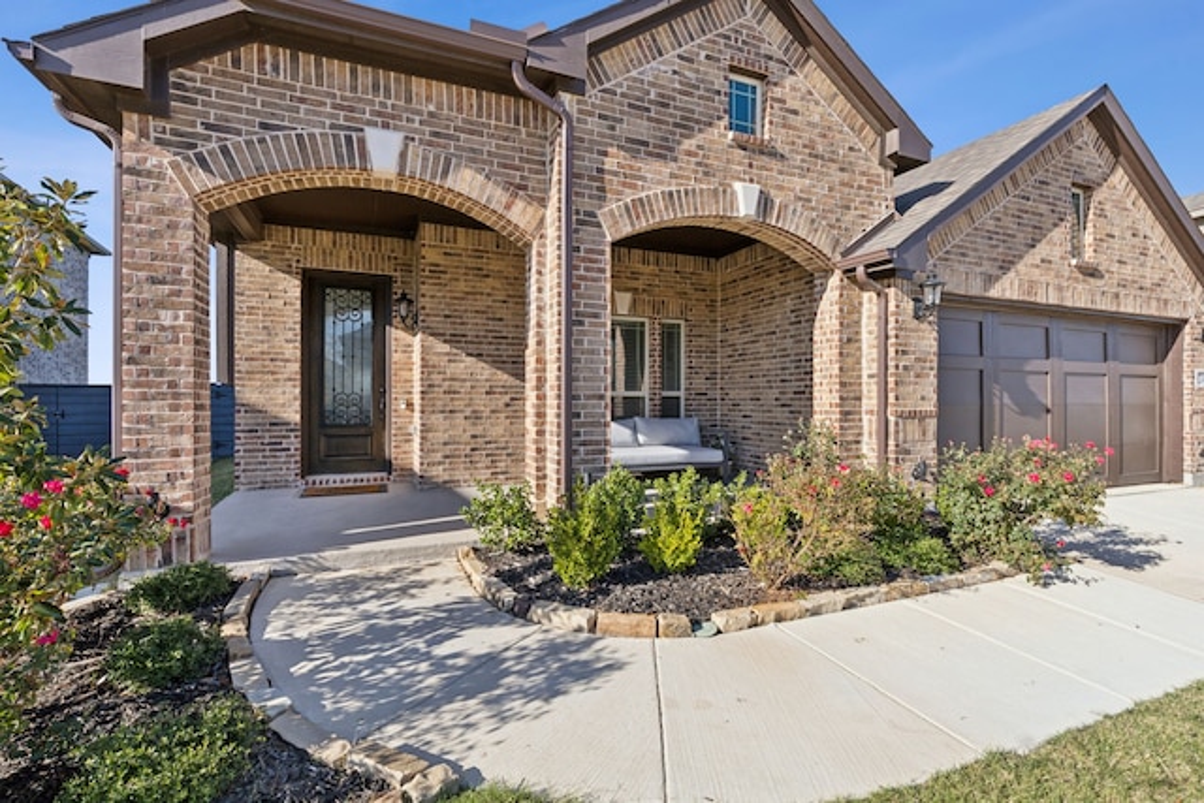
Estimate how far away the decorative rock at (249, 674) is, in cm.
292.5
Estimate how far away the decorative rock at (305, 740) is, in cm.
248.2
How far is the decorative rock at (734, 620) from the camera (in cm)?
376.4
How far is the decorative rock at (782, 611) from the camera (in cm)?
392.7
